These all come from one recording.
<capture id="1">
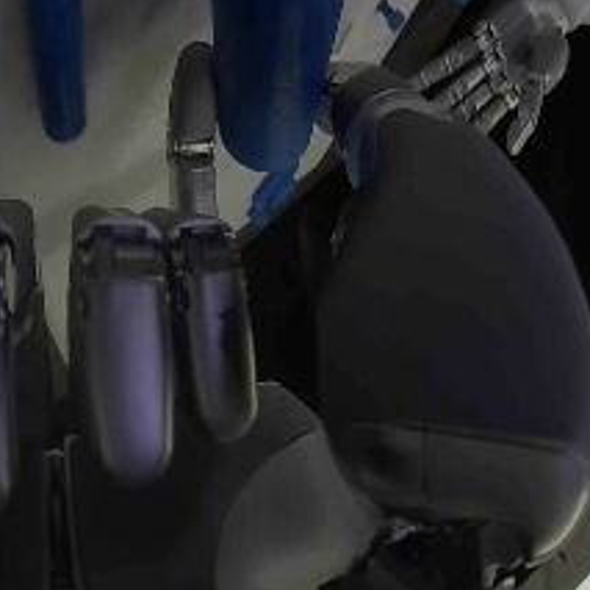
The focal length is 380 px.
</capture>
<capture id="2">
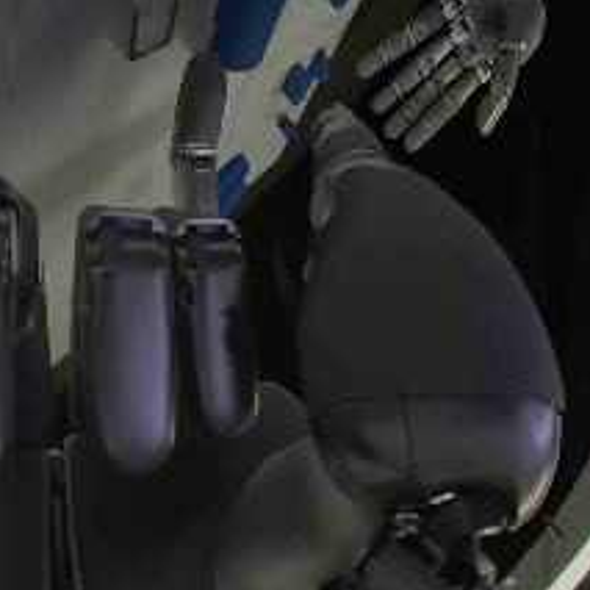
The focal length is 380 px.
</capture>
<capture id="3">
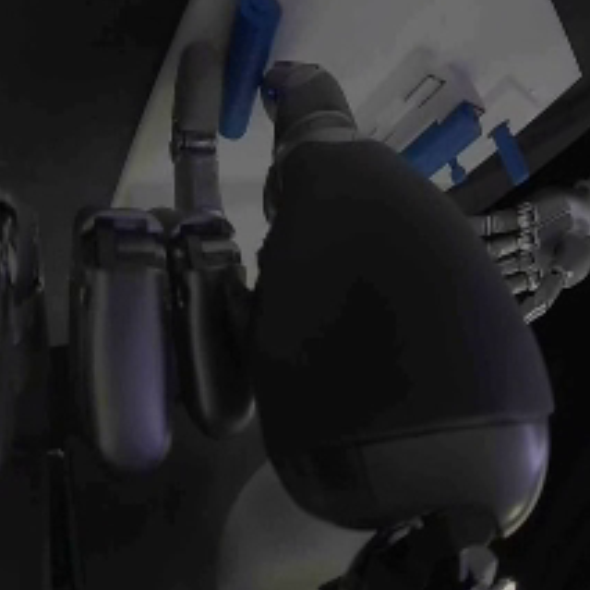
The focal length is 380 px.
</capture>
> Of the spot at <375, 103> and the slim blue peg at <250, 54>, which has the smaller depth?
the slim blue peg at <250, 54>
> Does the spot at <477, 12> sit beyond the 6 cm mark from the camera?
yes
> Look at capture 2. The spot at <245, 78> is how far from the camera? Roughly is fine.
22 cm
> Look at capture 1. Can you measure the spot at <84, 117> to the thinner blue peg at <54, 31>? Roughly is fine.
3 cm
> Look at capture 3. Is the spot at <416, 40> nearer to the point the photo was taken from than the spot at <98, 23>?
no
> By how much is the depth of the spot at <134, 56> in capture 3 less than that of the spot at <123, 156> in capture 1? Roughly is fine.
3 cm
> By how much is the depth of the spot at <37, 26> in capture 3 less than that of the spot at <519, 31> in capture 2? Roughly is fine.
17 cm
